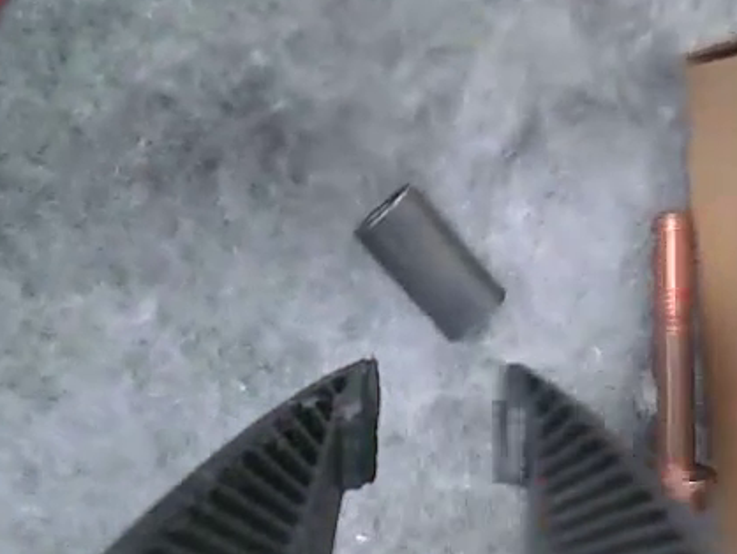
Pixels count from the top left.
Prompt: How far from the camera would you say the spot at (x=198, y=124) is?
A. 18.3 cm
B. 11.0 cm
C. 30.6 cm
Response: A.

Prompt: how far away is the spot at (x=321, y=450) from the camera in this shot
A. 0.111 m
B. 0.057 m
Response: A.

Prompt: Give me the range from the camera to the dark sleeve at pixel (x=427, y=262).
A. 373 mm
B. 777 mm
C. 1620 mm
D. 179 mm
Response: D.

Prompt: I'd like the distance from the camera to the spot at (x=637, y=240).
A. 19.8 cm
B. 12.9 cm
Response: A.

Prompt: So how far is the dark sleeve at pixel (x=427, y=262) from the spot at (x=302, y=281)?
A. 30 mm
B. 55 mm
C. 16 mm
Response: A.

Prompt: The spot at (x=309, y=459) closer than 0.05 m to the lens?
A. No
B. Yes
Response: A.

